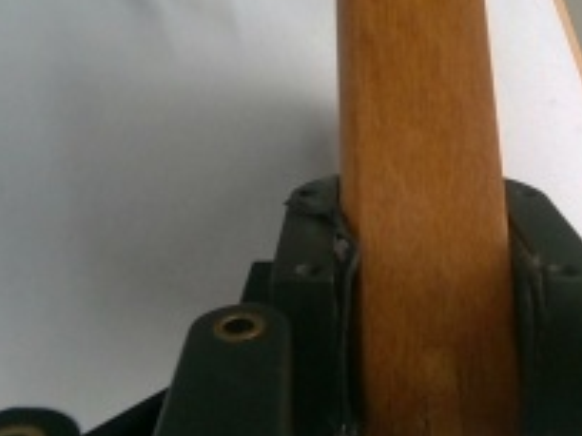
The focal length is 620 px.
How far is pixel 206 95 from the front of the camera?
230 mm

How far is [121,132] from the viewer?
0.678ft

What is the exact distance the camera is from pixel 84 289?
0.187 m

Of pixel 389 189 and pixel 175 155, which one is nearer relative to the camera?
pixel 389 189

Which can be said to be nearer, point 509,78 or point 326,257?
point 326,257

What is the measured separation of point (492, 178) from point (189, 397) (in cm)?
5.1

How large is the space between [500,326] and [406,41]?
4.4 cm

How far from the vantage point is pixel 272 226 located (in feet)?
0.759

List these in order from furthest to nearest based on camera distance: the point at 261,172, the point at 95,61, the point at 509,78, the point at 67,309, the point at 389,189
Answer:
the point at 509,78 → the point at 261,172 → the point at 95,61 → the point at 67,309 → the point at 389,189

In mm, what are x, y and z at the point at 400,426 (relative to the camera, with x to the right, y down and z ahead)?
(15, 28, 83)

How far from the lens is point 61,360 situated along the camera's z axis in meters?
0.179

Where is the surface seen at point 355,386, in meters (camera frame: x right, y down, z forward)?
(0.009, 0.023, 0.086)

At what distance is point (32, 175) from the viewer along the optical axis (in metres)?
0.187

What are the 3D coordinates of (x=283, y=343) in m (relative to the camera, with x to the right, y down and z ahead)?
(-0.001, 0.014, 0.071)

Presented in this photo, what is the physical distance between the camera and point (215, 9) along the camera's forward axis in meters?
0.243

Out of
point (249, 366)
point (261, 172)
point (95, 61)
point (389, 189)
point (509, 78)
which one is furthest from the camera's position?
point (509, 78)

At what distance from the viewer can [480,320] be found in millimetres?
84

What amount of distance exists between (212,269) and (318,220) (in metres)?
0.122

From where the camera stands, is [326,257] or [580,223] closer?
[326,257]

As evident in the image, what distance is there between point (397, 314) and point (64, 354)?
0.405 feet

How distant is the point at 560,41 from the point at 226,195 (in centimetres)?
30.5

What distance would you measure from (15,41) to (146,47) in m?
0.043

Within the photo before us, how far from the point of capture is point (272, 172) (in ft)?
0.782
